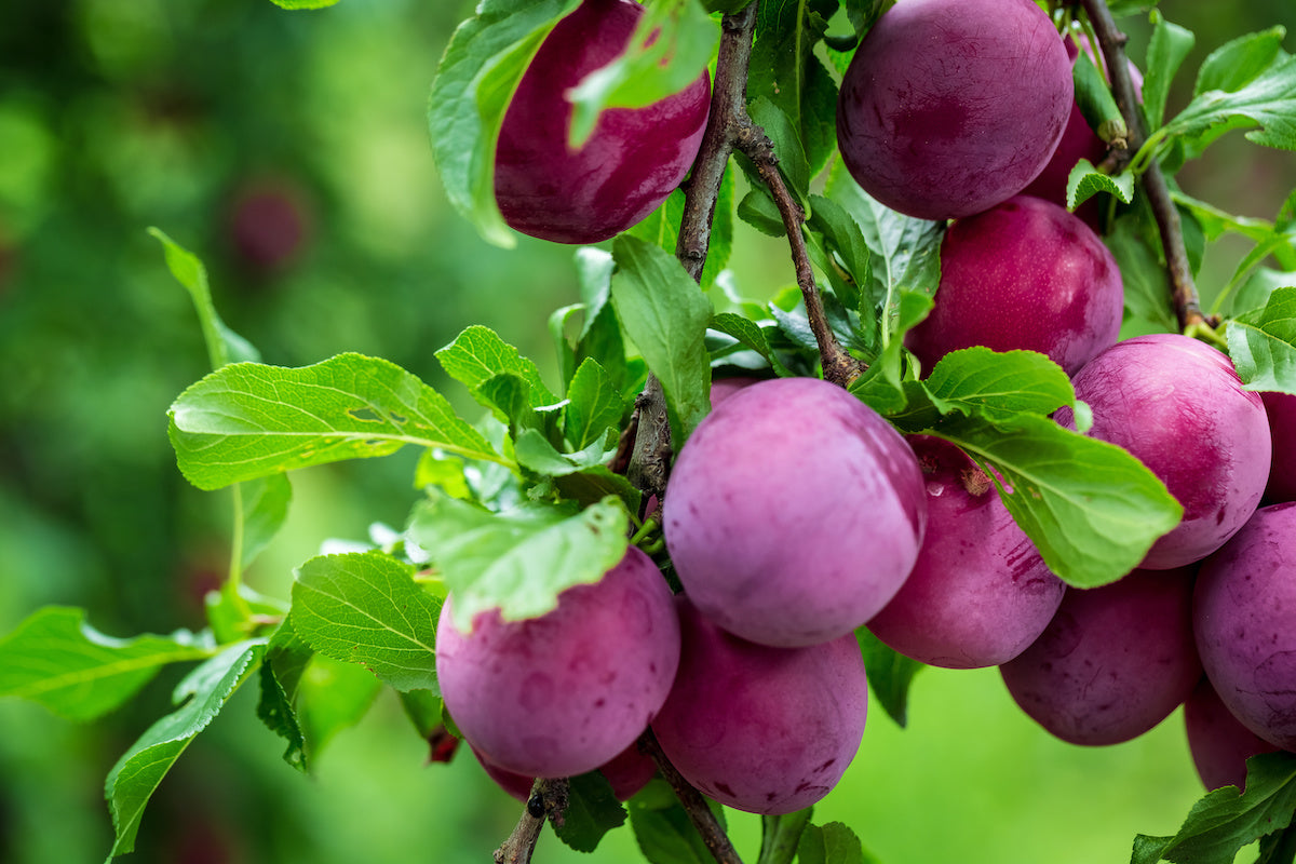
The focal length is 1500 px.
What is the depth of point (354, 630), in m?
0.295
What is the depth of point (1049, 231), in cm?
31.6
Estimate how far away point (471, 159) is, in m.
0.244
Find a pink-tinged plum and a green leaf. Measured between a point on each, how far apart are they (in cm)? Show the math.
Pink-tinged plum: pixel (795, 513), depth: about 23.7 cm
Green leaf: pixel (310, 419), depth: about 28.7 cm
Difference in the image plane: about 8.9 cm
Depth difference = 28.7 - 23.7 = 5.0 cm
Straight-line distance = sqrt(difference in the image plane^2 + depth difference^2) = sqrt(8.9^2 + 5.0^2) = 10.2 cm
